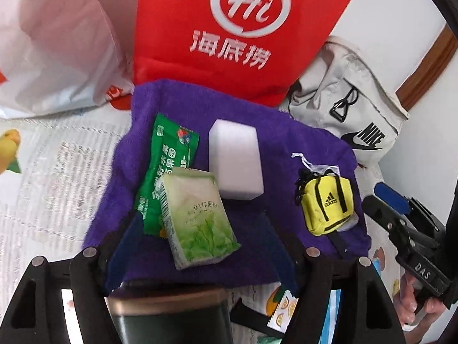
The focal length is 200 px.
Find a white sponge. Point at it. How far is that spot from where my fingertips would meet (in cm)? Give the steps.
Where the fingertips would meet: pixel (201, 212), depth ≈ 13.1 cm
White sponge: pixel (236, 160), depth ≈ 19.2 cm
Ahead = object depth − fingertip depth = 19.2 − 13.1 = 6.1 cm
Right of the fingertips ≈ 3.5 cm
Down from the fingertips ≈ -3.6 cm
Distance = √(ahead² + right² + down²) = √(6.1² + 3.5² + (-3.6)²) = 7.9 cm
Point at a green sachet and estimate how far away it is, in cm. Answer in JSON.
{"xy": [169, 157], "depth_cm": 18.8}
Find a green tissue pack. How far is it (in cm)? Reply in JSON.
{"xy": [198, 220], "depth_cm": 14.2}
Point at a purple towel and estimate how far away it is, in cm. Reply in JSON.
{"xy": [284, 138], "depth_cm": 24.9}
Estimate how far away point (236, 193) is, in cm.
18.4
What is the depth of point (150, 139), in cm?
18.3
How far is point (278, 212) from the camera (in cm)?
21.4
